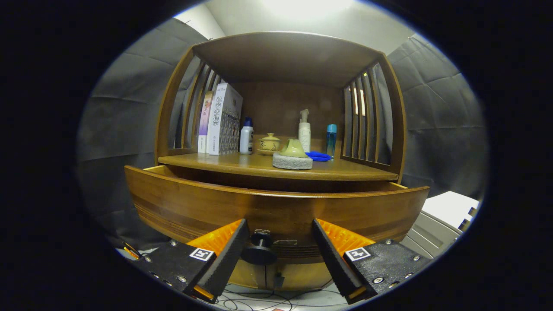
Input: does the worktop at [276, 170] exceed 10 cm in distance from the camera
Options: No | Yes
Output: Yes
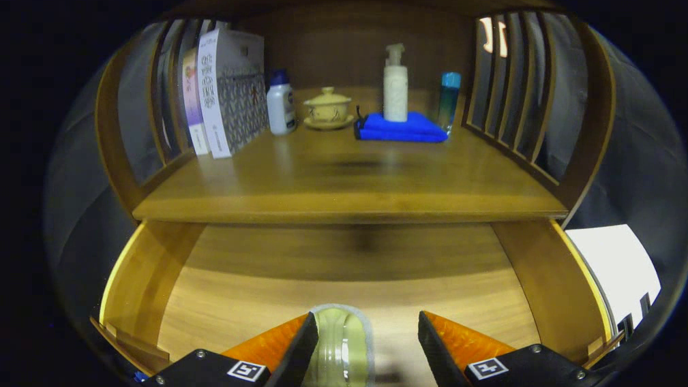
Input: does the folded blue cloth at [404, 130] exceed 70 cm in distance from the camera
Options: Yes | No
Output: No
